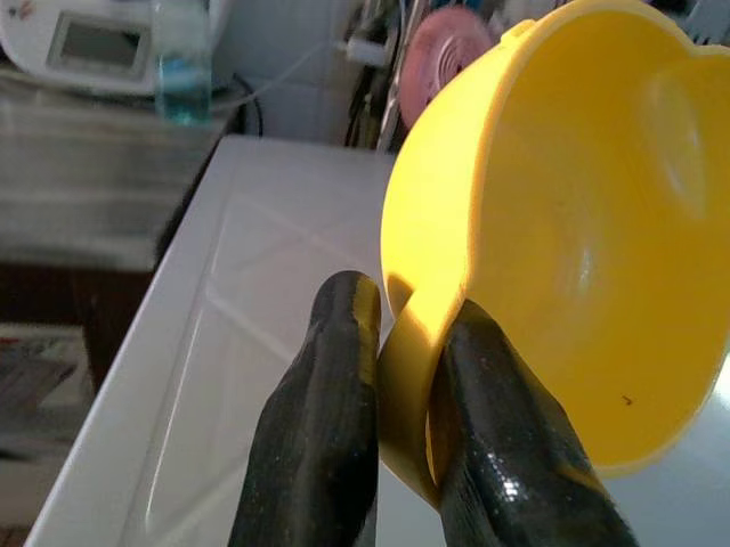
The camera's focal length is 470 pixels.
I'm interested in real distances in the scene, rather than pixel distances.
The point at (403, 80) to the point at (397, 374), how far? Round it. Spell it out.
fifty-three centimetres
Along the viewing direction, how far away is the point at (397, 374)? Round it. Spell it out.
eight centimetres
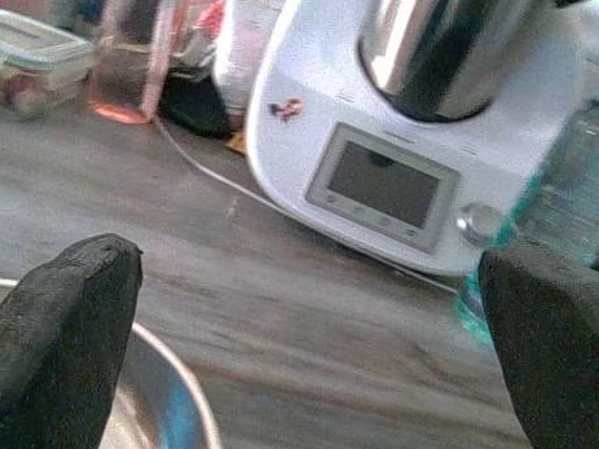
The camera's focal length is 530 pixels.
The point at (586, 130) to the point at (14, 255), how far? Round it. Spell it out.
thirty-seven centimetres
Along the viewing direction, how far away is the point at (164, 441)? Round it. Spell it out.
nineteen centimetres
